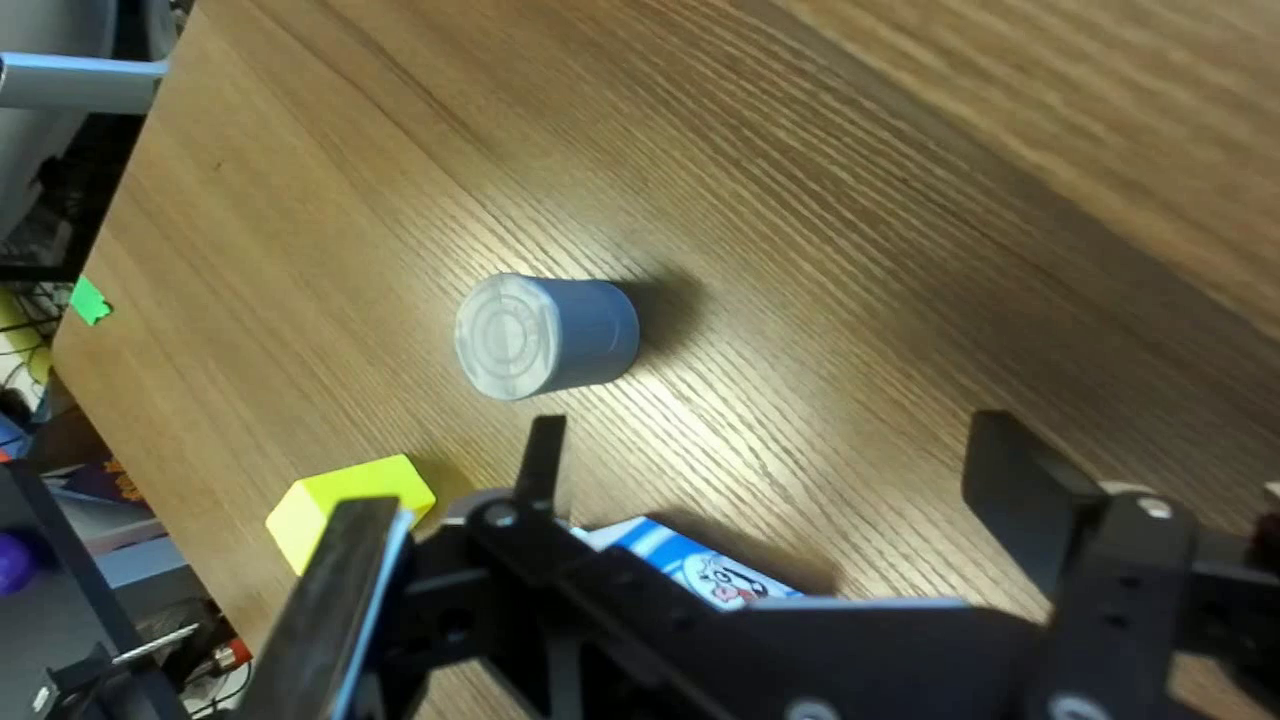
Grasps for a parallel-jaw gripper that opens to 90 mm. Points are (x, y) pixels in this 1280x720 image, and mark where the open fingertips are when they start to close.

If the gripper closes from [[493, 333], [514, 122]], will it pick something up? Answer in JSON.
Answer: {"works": false, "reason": "finger_hits_object"}

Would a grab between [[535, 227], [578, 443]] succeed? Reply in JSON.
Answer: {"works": true}

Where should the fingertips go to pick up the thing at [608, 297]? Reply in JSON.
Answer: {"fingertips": [[548, 248], [559, 422]]}

